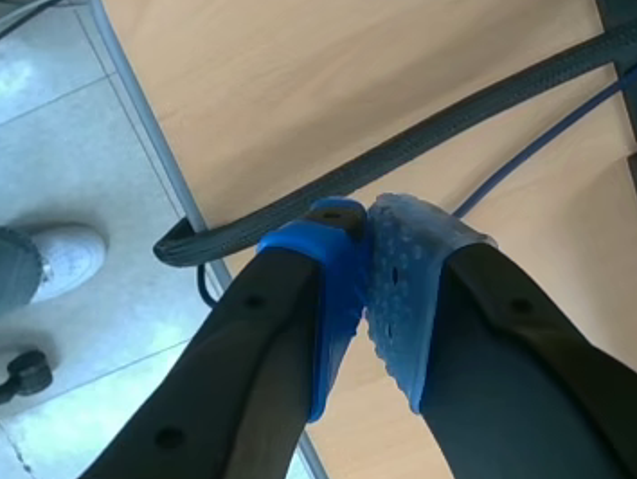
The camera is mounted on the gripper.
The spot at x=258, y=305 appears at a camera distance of 0.09 metres.
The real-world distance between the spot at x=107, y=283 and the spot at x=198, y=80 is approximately 0.87 metres.
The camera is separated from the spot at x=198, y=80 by 0.36 metres.
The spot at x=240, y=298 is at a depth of 0.09 metres.
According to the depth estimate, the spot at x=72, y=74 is 1.06 metres from the camera.
